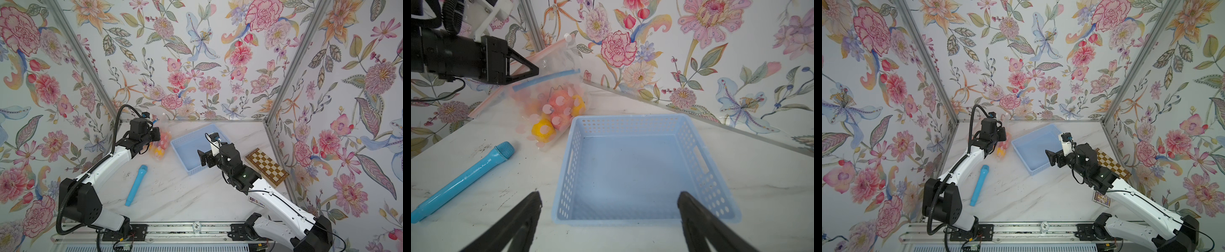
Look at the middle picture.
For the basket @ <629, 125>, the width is 33.9 cm.
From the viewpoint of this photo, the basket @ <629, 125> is 43.9 cm away.
